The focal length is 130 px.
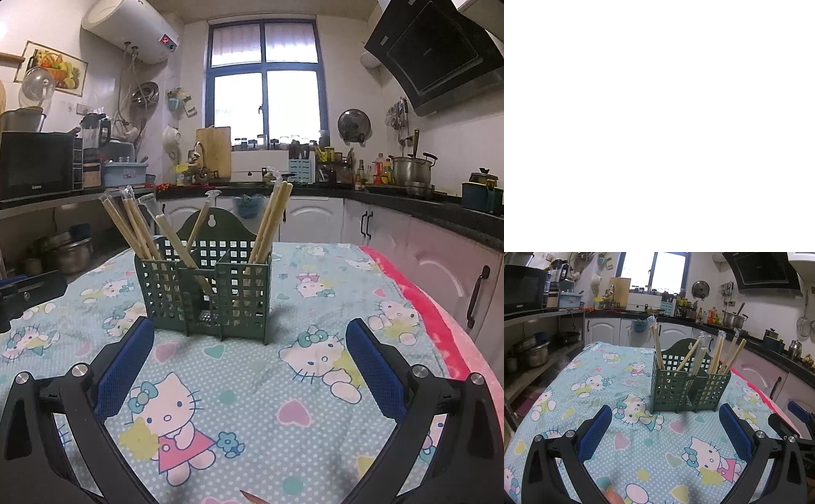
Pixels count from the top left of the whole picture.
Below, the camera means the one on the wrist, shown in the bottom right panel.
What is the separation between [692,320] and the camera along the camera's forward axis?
5.682 feet

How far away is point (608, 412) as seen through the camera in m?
0.098

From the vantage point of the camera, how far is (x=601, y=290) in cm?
147.8

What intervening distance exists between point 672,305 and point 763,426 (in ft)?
6.269

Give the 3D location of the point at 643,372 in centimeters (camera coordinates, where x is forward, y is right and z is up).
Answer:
(46.2, -5.5, 2.0)

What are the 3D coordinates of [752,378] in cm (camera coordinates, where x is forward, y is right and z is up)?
(60.5, 51.6, -0.7)

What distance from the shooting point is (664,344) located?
1.466 m

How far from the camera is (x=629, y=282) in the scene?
149.6 centimetres

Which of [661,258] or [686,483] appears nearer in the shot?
[686,483]

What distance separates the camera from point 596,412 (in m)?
0.256

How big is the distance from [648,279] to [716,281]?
43.97 inches

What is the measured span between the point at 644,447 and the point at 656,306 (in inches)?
75.15

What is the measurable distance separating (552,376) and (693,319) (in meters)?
1.858

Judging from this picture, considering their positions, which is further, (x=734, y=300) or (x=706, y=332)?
(x=734, y=300)

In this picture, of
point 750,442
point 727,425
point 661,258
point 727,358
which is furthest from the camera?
point 661,258

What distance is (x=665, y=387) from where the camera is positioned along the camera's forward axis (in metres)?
0.268

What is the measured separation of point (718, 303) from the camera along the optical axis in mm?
1663

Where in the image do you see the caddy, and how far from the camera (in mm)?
[688, 389], 284 mm
